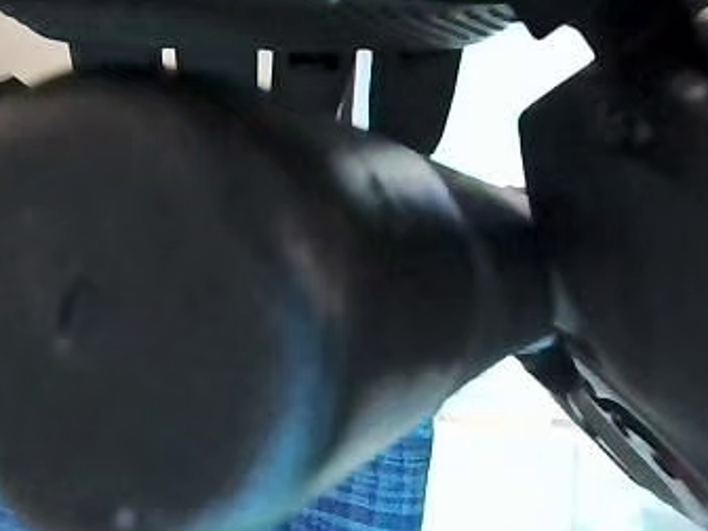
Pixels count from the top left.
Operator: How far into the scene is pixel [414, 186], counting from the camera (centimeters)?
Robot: 7
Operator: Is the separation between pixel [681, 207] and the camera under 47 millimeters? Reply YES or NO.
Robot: NO
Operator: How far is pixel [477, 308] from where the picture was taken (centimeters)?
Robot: 8
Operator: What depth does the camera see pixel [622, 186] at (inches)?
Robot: 3
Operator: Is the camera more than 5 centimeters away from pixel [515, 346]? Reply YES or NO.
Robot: YES
